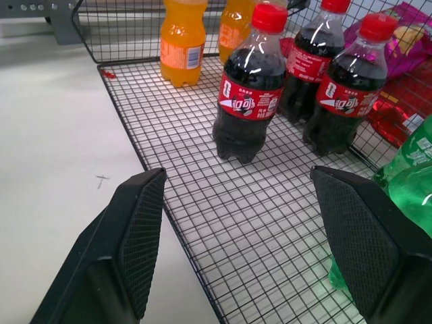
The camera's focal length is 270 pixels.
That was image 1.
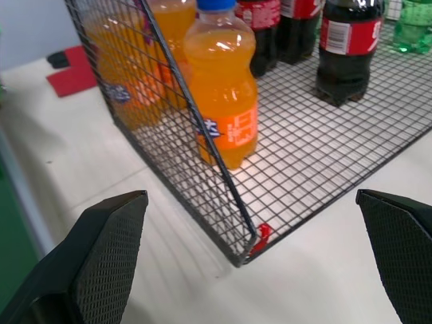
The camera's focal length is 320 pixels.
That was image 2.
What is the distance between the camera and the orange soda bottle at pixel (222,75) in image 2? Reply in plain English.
I'd estimate 24.9 cm.
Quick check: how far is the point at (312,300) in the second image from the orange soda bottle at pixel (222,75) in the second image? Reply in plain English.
Straight line: 17.7 cm.
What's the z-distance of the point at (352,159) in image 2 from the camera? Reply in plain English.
Looks like 30.3 cm.
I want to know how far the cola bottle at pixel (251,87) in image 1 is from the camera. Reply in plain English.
24.5 cm or so.
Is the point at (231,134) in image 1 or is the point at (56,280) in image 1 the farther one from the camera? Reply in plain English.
The point at (231,134) in image 1 is more distant.
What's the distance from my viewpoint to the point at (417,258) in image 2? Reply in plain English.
Approximately 7.1 cm.
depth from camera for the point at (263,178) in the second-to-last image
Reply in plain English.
The camera is 30.3 cm from the point at (263,178) in the second-to-last image.
